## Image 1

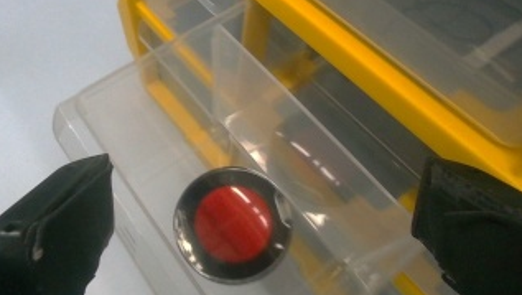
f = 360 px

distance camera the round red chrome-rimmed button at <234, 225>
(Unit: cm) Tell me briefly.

Somewhere near 18.3 cm.

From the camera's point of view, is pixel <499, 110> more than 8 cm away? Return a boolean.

True

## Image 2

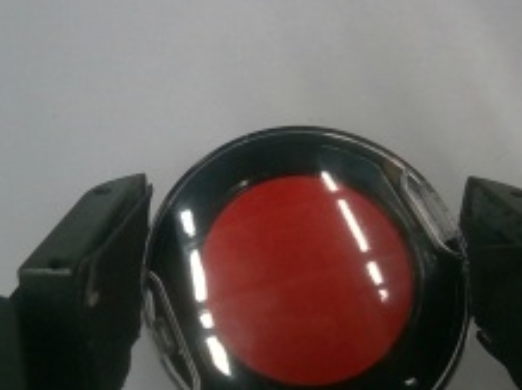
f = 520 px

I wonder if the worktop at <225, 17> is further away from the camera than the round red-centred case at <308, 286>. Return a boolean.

True

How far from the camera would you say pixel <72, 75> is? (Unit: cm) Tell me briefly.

The camera is 16.1 cm from pixel <72, 75>.

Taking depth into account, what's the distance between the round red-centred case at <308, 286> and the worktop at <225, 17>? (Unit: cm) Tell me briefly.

My estimate is 11.7 cm.

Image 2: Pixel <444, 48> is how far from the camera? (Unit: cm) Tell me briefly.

About 16.8 cm.

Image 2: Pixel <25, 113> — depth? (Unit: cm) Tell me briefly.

Roughly 15.5 cm.

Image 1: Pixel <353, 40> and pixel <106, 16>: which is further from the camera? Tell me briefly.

Pixel <106, 16> is the more distant one.

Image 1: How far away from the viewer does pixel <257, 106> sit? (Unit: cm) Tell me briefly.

16.1 cm, roughly.

